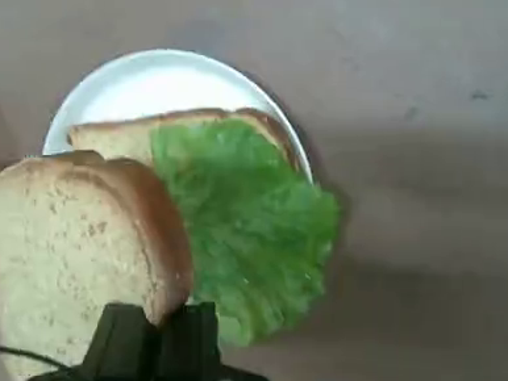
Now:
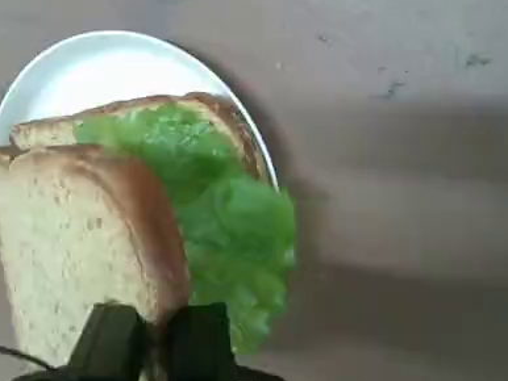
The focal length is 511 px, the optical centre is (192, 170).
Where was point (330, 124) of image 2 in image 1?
[358, 140]
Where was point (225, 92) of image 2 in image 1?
[272, 107]
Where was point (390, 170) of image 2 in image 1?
[406, 180]
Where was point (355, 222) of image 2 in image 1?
[375, 222]
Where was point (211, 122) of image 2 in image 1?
[261, 134]
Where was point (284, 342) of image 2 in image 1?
[306, 324]
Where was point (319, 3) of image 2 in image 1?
[354, 39]
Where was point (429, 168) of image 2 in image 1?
[439, 180]
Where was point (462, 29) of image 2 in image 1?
[471, 69]
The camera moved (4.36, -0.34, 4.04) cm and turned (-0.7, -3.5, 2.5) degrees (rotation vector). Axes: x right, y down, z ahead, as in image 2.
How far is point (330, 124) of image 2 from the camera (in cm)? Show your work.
Match in image 1: (358, 140)
Lens distortion: small
Without the rotation = (358, 140) rotated by (0.7, 3.5, -2.5) degrees = (392, 125)
Disparity in x = 392 - 330 = 62 px
Pixels from centre = 392 - 192 = 200 px
Depth = (focal length · move right - pixels from centre · move ahead) / disparity = (511 · 4.36 - 200 · 4.04) / 62 = (2227.96 - 808) / 62 = 1419.96 / 62 = 22.9 cm
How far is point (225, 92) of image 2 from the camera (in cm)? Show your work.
Match in image 1: (272, 107)
Lens distortion: small
Without the rotation = (272, 107) rotated by (0.7, 3.5, -2.5) degrees = (301, 96)
Disparity in x = 301 - 225 = 76 px
Pixels from centre = 301 - 192 = 109 px
Depth = (focal length · move right - pixels from centre · move ahead) / disparity = (511 · 4.36 - 109 · 4.04) / 76 = (2227.96 - 440.36) / 76 = 1787.6 / 76 = 23.5 cm
